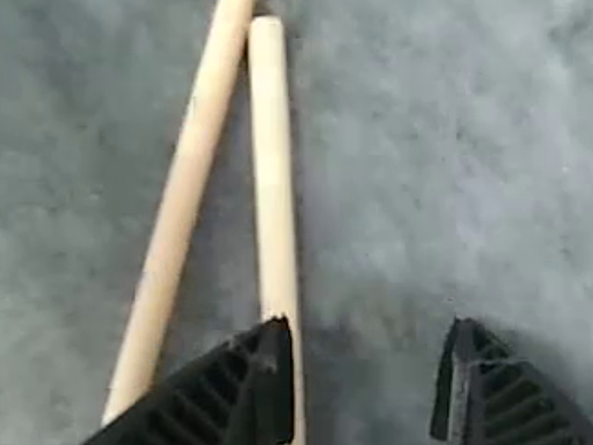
Prompt: Give the 3D distance separating point (395, 10) and point (418, 376).
(a) 0.061 m
(b) 0.090 m
Response: (a)

Prompt: What is the distance between the camera and point (218, 210)?
(a) 0.141 m
(b) 0.064 m
(c) 0.310 m
(d) 0.680 m
Response: (a)

Prompt: Work out how far point (61, 387) is from the camera's viewpoint.
(a) 0.144 m
(b) 0.272 m
(c) 0.077 m
Response: (a)

